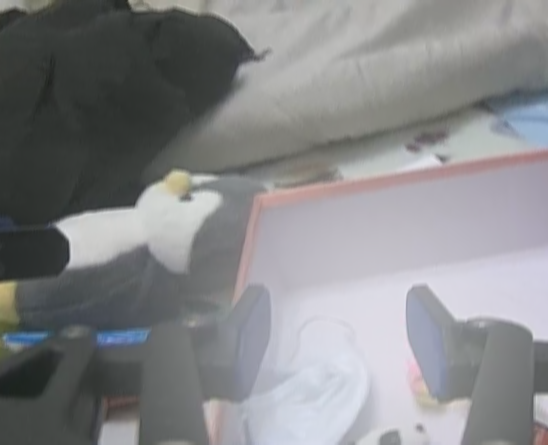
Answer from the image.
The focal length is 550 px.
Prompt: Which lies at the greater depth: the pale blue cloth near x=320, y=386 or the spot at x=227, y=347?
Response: pale blue cloth near x=320, y=386

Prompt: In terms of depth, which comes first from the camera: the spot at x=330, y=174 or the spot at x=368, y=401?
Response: spot at x=368, y=401

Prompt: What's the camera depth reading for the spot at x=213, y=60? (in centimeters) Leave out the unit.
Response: 68.8

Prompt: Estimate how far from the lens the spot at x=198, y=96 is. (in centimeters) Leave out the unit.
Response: 68.0

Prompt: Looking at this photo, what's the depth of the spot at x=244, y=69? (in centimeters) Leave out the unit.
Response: 79.3

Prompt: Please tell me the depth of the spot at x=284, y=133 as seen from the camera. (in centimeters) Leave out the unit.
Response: 72.0

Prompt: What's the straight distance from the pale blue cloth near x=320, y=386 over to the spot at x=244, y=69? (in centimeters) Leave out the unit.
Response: 52.5

